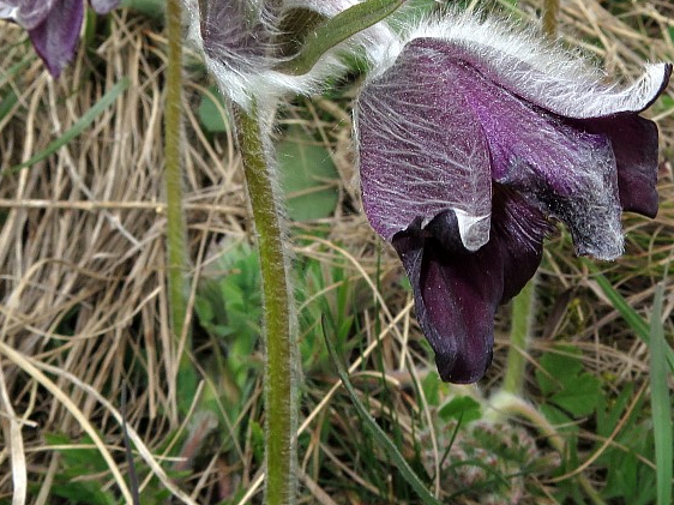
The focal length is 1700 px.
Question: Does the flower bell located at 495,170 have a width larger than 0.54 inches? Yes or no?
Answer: Yes

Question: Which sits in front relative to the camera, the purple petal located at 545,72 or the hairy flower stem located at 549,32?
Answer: The purple petal

